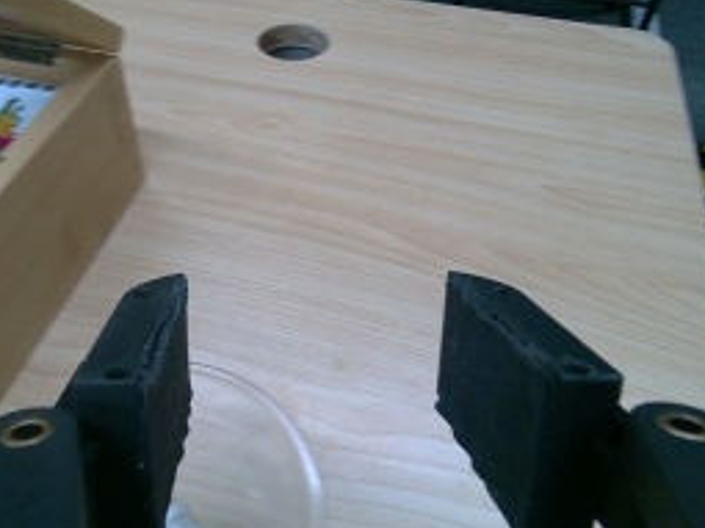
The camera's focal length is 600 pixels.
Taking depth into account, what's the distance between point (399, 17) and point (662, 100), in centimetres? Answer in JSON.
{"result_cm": 18.3}
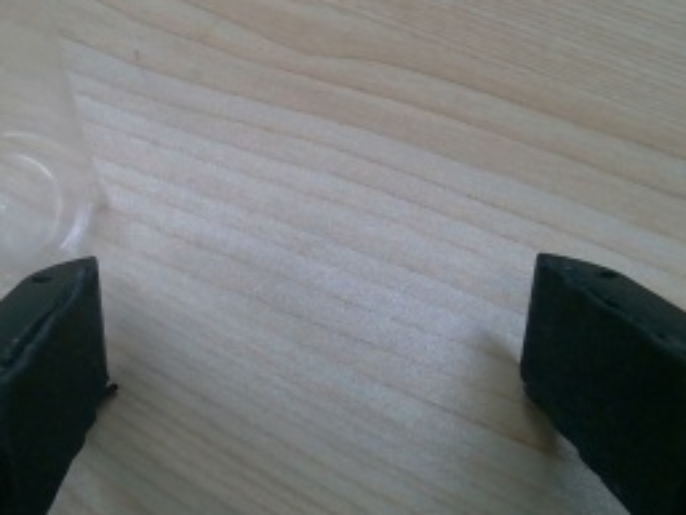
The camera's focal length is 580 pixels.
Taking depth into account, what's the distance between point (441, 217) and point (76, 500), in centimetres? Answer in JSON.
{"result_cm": 8.6}
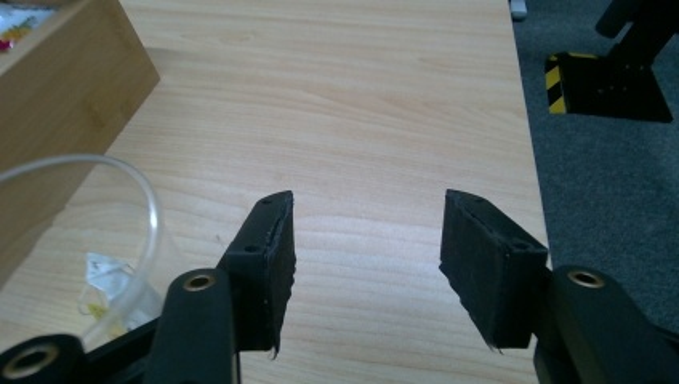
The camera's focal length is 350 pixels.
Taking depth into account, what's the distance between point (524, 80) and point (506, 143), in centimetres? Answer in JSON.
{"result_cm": 126.6}
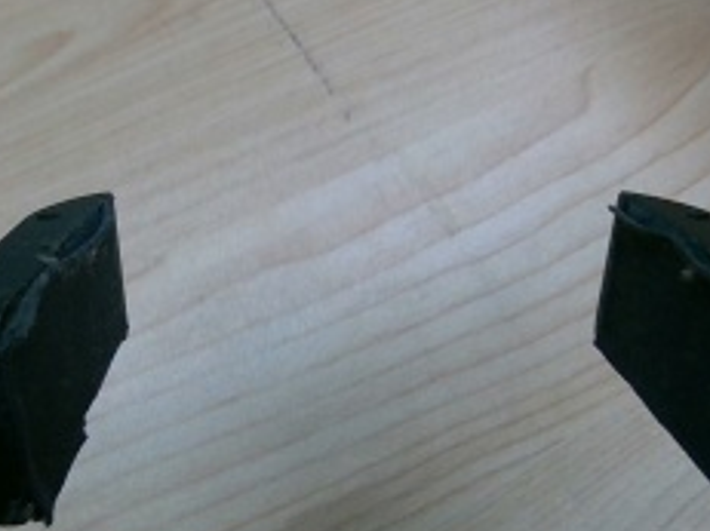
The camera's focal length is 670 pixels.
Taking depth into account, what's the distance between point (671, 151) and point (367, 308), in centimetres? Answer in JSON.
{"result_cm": 9.6}
